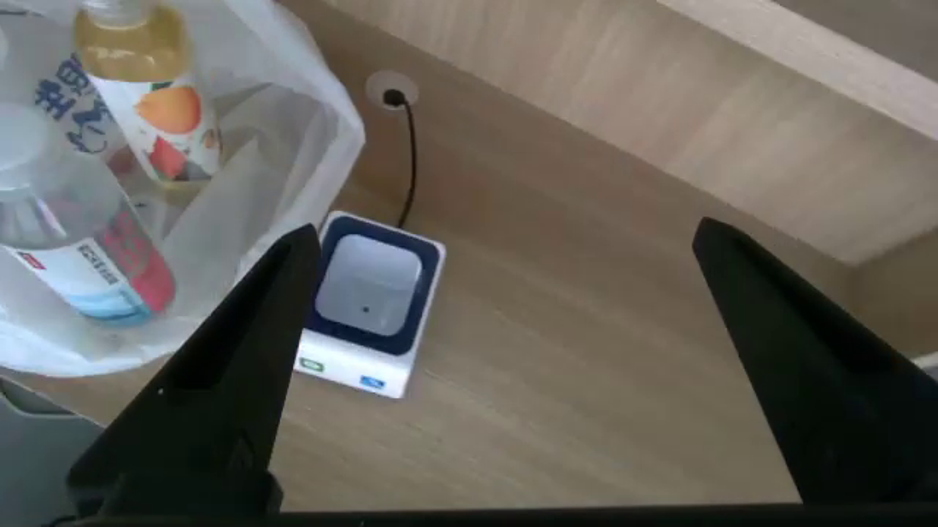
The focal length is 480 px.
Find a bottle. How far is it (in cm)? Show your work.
Location: (132, 37)
Endpoints: (108, 103), (195, 73)
Size in pixels = √((195 - 108)² + (103 - 73)²) = 92 px
Actual size ≈ 6.0 cm
Distance = focal length · actual size / size in pixels = 480 · 6.0 / 92 = 31.3 cm
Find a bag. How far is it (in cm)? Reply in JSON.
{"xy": [287, 116], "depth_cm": 45.9}
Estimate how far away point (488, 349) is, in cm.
44.0
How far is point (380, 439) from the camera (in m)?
0.368
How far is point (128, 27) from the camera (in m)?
0.295
